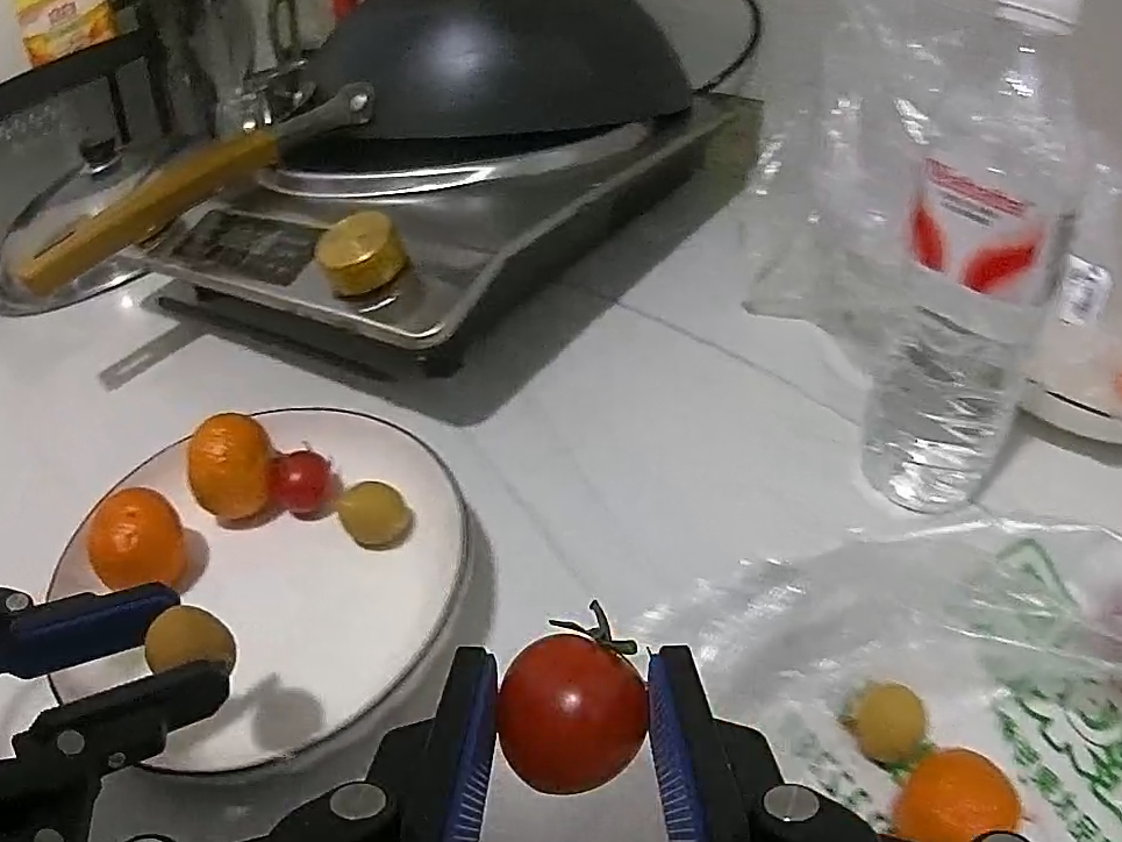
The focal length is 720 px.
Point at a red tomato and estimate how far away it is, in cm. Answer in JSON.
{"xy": [570, 713], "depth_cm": 11.1}
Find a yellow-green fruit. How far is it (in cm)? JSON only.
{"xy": [890, 721], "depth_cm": 20.2}
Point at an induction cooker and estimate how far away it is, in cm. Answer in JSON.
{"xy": [465, 265], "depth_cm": 31.2}
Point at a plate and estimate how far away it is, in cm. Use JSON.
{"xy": [407, 603], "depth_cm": 25.5}
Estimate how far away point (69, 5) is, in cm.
63.8
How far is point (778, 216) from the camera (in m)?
0.37
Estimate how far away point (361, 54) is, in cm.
40.1
